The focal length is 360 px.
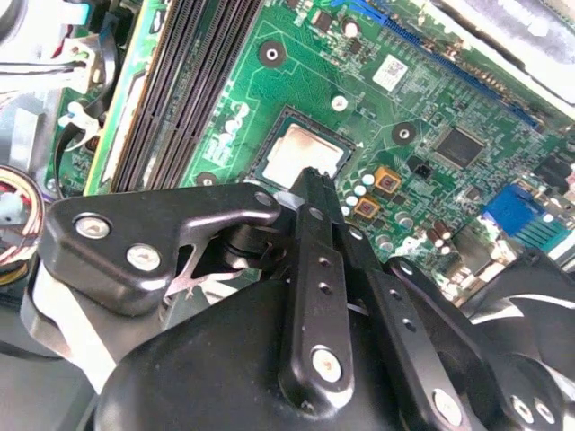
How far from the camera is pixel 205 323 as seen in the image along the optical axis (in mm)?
68

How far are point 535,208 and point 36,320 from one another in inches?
8.29

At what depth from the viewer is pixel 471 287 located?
0.721 ft

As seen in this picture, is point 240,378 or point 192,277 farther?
point 192,277

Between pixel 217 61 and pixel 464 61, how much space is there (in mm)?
101

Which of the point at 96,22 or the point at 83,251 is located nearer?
the point at 83,251

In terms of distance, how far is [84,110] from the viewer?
0.520 ft

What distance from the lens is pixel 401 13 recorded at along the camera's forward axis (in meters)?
0.115

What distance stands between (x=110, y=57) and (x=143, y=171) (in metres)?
0.069

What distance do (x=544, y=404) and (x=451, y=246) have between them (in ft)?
0.448

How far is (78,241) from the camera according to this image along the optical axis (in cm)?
6.7

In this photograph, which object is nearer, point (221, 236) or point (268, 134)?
point (221, 236)

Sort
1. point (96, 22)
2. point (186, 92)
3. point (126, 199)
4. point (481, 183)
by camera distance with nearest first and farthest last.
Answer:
point (126, 199), point (96, 22), point (186, 92), point (481, 183)

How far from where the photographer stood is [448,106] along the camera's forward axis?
6.79 inches

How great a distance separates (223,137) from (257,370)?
13.3cm

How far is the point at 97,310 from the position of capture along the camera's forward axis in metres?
0.069

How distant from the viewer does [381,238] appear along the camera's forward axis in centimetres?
21.4

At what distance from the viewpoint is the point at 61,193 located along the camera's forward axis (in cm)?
18.3

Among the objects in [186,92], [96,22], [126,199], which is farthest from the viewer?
[186,92]

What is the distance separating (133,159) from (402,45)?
143 mm

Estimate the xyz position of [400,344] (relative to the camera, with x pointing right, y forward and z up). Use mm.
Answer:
(25, 76, -28)

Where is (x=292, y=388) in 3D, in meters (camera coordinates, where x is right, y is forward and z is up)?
(0.001, 0.060, -0.030)

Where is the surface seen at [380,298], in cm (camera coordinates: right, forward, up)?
(2.4, 8.9, -2.1)
